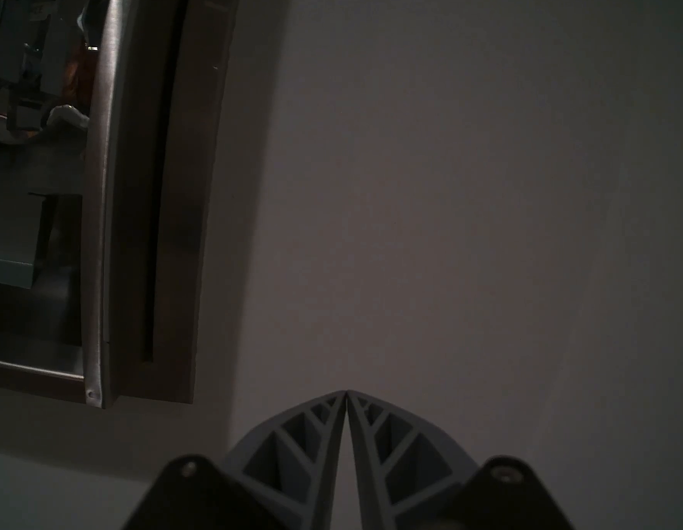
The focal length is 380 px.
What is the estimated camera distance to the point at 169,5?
0.521ft

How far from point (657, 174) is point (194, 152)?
0.295 metres

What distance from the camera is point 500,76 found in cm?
21.3

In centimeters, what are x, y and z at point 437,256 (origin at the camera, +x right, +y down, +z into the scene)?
(5.8, -0.6, 22.4)

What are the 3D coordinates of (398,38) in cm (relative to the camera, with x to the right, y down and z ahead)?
(3.1, -12.7, 20.5)

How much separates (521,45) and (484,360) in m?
0.196

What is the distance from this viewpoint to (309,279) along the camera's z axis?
218 millimetres

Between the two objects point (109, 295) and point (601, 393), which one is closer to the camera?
point (109, 295)

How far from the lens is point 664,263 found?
0.238m

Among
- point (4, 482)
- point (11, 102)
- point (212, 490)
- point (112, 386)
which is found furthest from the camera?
point (4, 482)

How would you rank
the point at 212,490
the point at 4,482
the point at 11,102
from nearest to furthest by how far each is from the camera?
the point at 212,490, the point at 11,102, the point at 4,482

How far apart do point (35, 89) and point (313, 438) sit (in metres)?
0.169

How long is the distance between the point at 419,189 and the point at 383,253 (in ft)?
0.137

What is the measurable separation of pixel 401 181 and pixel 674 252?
212 mm

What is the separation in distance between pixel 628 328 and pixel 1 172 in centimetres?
37.8

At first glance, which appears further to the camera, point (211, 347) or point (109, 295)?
point (211, 347)

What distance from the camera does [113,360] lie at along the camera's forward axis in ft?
0.522

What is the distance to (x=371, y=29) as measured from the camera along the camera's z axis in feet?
0.666

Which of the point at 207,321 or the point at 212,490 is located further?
the point at 207,321

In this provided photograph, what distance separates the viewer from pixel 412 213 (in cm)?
21.9

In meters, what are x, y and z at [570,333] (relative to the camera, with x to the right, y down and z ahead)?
(0.157, 0.045, 0.239)

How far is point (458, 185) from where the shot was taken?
219 millimetres

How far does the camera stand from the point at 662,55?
218 millimetres
